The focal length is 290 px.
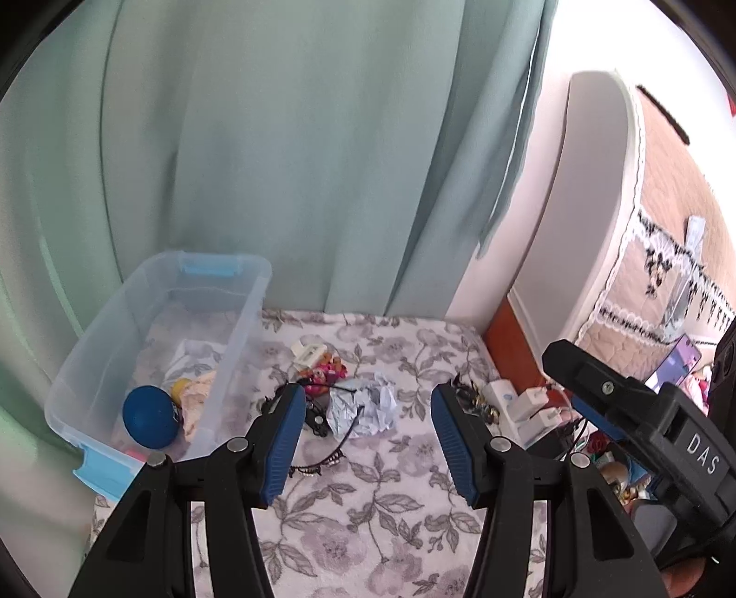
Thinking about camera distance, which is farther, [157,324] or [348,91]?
[157,324]

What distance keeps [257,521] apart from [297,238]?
1.277ft

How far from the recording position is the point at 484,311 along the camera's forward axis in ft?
1.870

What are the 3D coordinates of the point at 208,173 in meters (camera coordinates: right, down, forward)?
(-0.211, -0.171, 0.314)

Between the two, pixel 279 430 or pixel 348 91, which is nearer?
pixel 279 430

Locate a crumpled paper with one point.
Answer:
[367,406]

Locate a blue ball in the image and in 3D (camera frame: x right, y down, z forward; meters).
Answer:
[149,415], at (-0.260, 0.134, 0.247)

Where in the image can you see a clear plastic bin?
(134, 322)

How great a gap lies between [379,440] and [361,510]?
0.341ft

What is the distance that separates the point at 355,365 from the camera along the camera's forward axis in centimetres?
45.7

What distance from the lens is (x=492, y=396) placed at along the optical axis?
16.31 inches

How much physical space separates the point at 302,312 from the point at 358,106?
360mm

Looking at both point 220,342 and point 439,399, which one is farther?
point 220,342

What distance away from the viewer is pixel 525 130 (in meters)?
0.286

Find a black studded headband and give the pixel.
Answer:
(331, 443)

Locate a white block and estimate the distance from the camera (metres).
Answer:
[309, 351], 0.435 metres

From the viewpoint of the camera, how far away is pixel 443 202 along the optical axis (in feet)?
1.244

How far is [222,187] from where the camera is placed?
33.2 centimetres

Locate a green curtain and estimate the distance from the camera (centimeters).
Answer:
(274, 160), 32.3 centimeters

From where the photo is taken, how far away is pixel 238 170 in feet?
1.047

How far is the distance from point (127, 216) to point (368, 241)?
14.87 inches

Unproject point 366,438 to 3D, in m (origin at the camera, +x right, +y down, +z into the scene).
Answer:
(-0.001, 0.188, 0.356)

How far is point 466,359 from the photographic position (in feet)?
1.647
